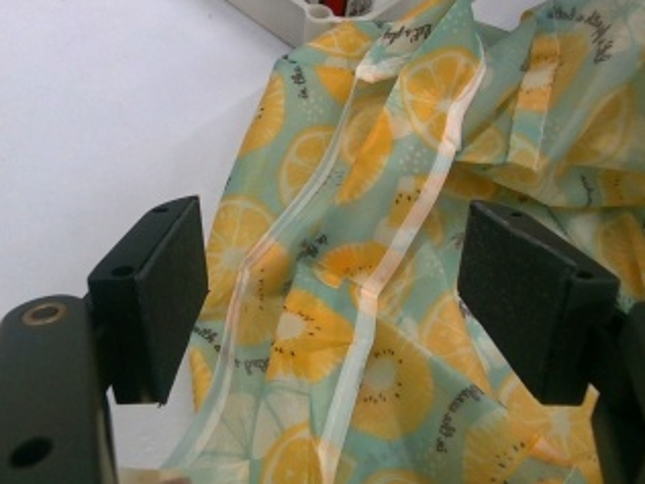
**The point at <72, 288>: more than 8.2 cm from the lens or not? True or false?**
True.

